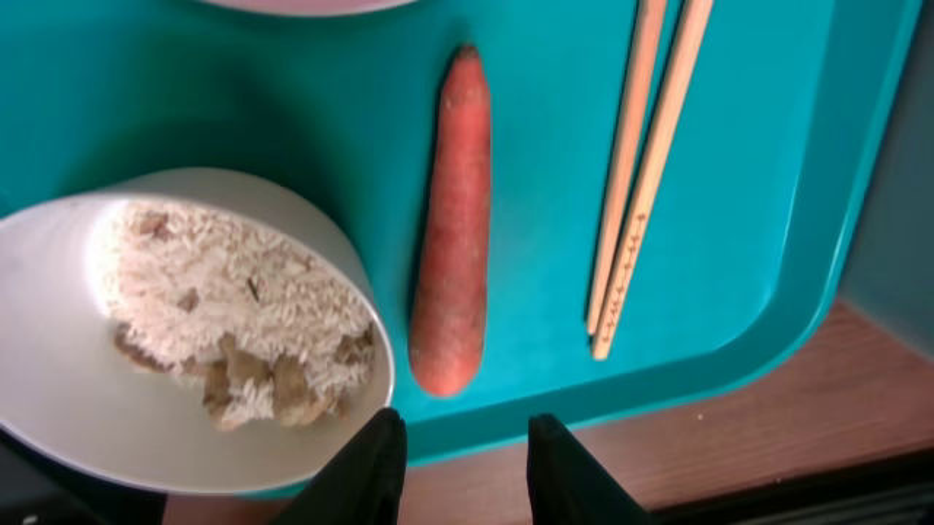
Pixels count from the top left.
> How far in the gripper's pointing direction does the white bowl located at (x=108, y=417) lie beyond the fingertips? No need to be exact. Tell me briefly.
2 inches.
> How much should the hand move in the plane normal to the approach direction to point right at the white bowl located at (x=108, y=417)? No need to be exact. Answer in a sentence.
You'd move 5 inches to the left and 2 inches down.
